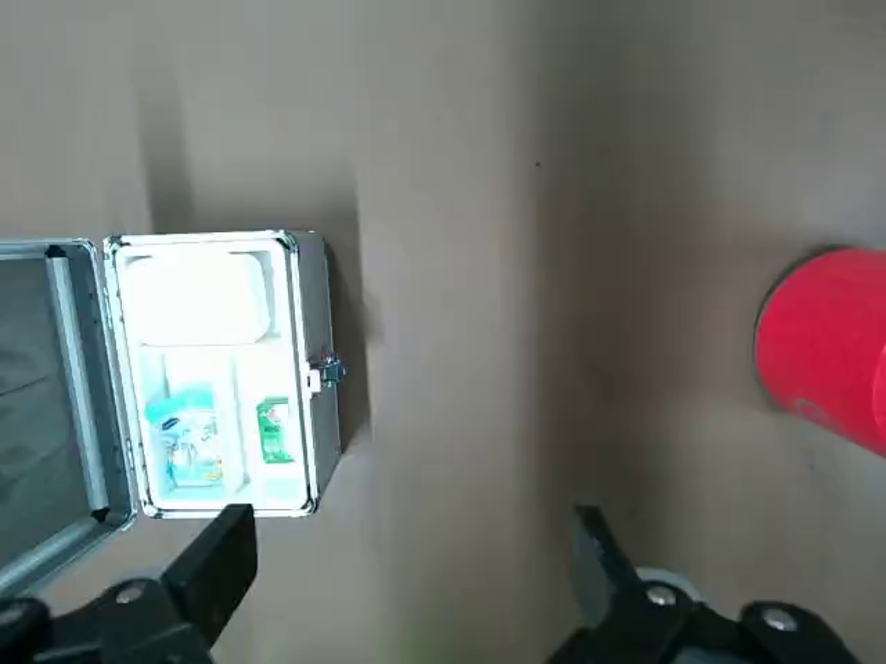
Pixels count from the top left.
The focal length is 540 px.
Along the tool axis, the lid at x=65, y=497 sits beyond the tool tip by 267 mm.
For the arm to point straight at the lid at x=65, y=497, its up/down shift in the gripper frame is 115 mm down.
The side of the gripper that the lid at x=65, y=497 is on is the left.
